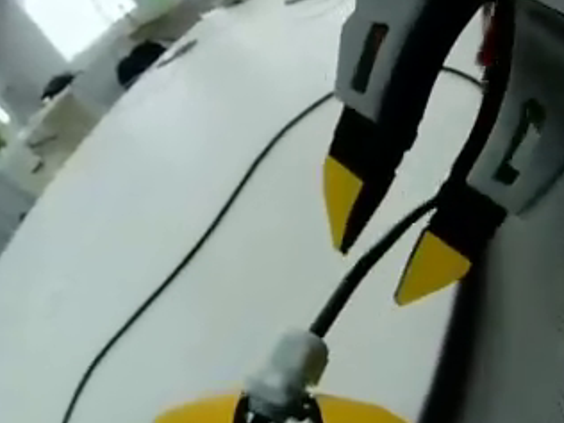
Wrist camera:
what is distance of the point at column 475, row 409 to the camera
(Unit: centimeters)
19.6cm.
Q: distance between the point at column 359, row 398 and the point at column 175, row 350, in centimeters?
19.7cm.
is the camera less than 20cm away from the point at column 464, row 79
No.
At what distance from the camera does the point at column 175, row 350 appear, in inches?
13.8in.
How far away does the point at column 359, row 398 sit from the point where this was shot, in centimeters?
23.9cm.
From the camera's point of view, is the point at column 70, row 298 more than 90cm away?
No.
